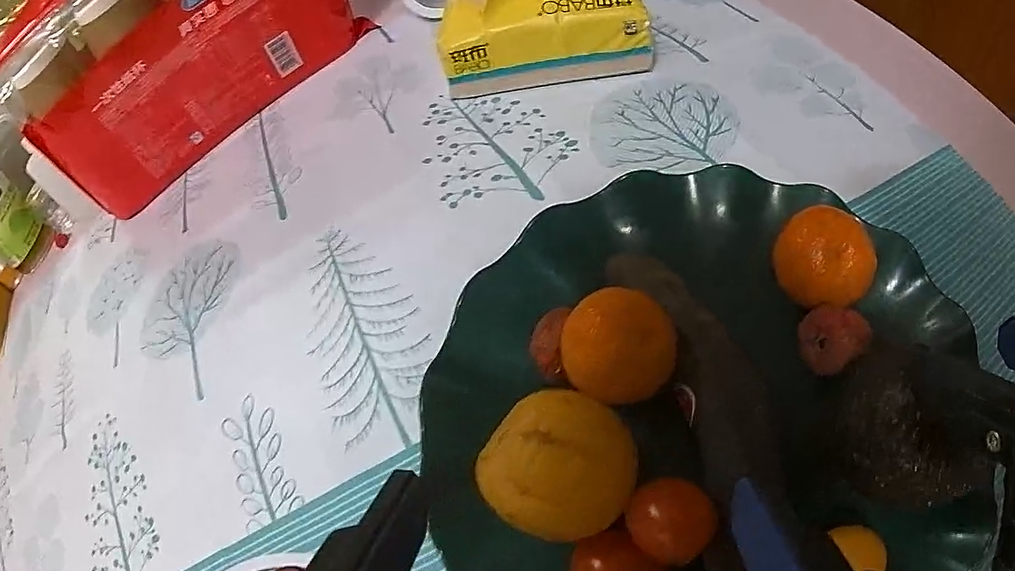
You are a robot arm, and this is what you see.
In this photo, of the dark green scalloped plate and the yellow fruit at column 555, row 469, the more distant one is the dark green scalloped plate.
Edge to edge, the yellow fruit at column 555, row 469 spans 47mm.
